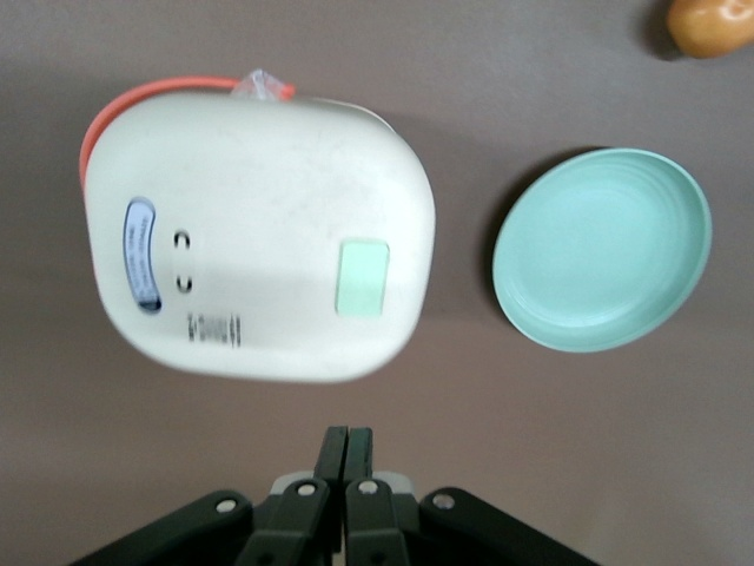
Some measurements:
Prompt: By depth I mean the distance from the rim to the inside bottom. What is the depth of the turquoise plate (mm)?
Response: 19

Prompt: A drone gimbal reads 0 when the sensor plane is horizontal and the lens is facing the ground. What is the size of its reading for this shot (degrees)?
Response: 24

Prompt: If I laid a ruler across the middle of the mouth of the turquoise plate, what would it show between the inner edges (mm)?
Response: 190

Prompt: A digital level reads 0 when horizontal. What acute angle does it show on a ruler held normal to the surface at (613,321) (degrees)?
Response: 64

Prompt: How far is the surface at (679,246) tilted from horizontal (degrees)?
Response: 28

